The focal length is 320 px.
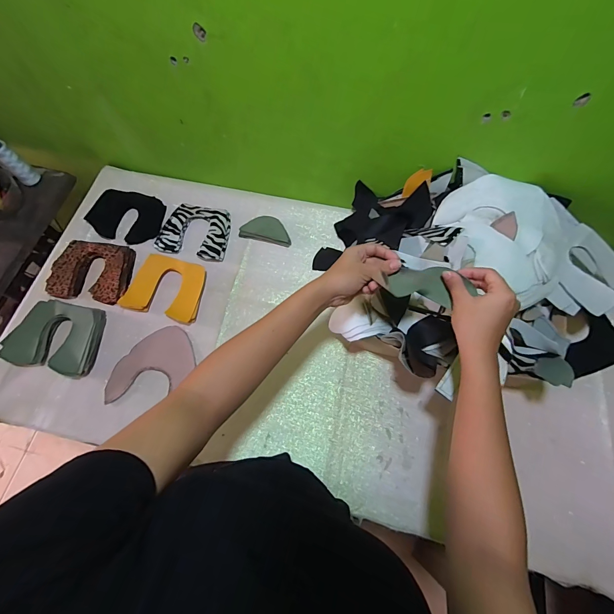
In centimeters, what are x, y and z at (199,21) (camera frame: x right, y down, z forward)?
(-16.0, -42.4, 45.2)

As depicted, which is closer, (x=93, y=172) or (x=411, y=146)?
(x=411, y=146)

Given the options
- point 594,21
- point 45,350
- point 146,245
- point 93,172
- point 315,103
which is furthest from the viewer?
point 93,172

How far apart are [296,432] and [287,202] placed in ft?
1.709

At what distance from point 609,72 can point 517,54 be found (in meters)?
0.118

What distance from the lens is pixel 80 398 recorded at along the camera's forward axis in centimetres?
59.4

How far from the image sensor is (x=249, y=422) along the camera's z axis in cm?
58.9

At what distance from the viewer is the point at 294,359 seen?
62.7 cm

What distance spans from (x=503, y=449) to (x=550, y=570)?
350mm

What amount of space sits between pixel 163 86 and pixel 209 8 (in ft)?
0.581

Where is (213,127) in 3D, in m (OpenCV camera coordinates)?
(-0.191, -0.365, 0.629)

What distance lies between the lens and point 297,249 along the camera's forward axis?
714 millimetres

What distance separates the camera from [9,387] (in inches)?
23.48

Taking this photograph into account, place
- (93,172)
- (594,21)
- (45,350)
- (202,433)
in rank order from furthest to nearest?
(93,172) → (45,350) → (594,21) → (202,433)

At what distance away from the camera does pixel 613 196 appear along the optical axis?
23.32 inches

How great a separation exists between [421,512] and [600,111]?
65.8cm

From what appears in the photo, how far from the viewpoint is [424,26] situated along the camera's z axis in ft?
1.349

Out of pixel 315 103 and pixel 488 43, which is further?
pixel 315 103

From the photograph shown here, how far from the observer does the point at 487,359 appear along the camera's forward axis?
37.6 centimetres

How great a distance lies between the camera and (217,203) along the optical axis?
0.777 metres

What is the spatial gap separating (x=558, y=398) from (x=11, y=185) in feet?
4.062

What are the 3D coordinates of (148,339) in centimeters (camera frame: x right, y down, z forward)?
(-31.8, 6.4, 63.4)
